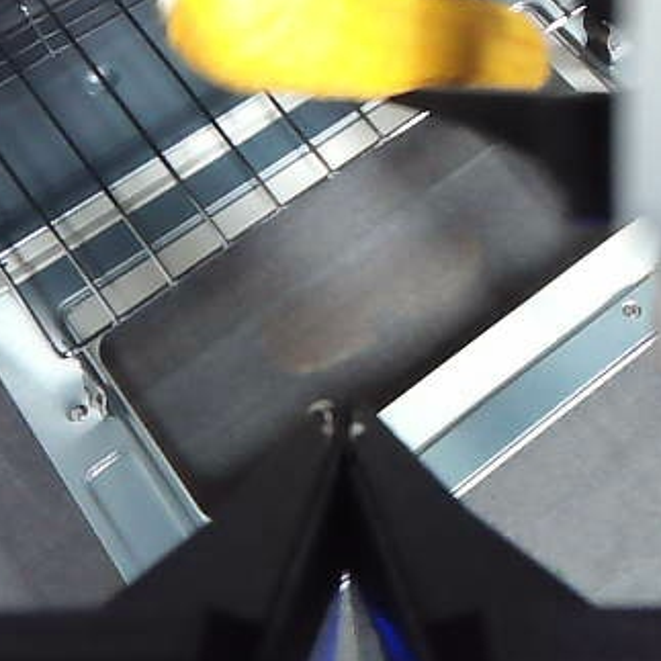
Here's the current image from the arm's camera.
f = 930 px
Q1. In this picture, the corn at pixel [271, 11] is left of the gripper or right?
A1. Left

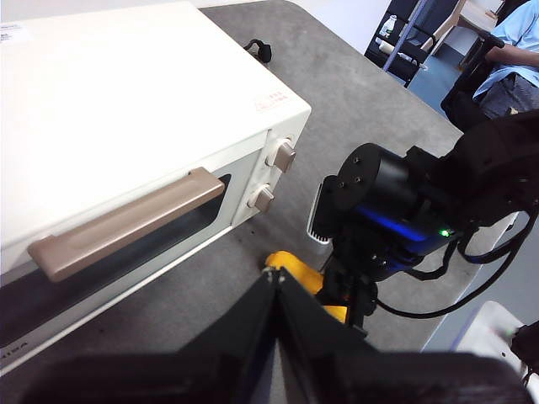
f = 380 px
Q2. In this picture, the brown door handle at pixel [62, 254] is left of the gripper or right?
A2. Left

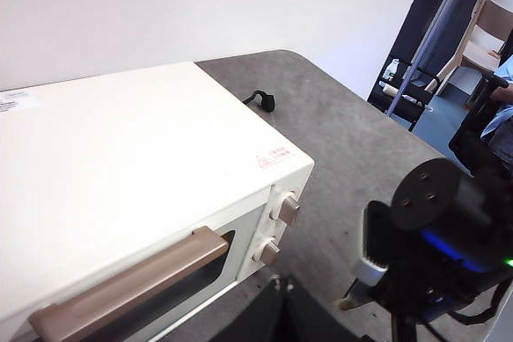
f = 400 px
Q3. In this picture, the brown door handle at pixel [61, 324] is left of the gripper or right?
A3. Left

